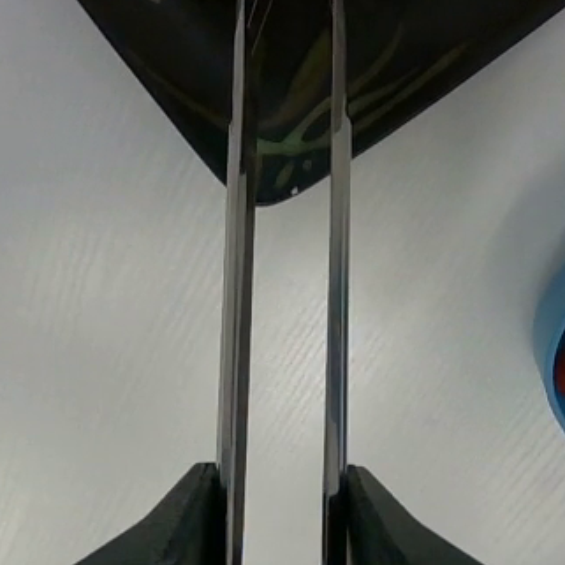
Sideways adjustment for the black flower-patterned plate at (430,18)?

46 millimetres right or so.

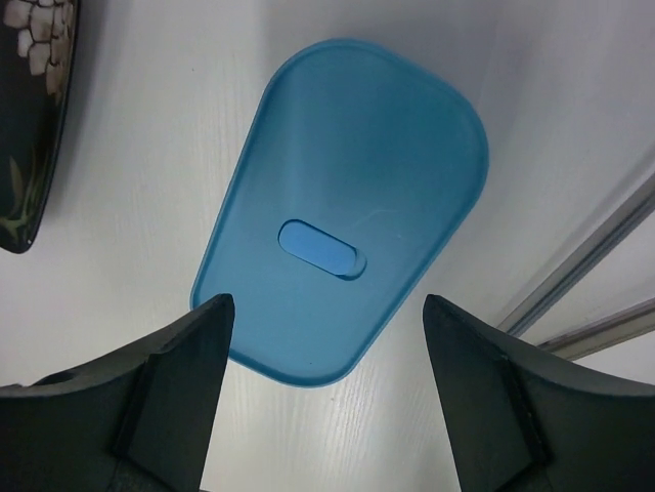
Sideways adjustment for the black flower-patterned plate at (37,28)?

150 millimetres left or so.

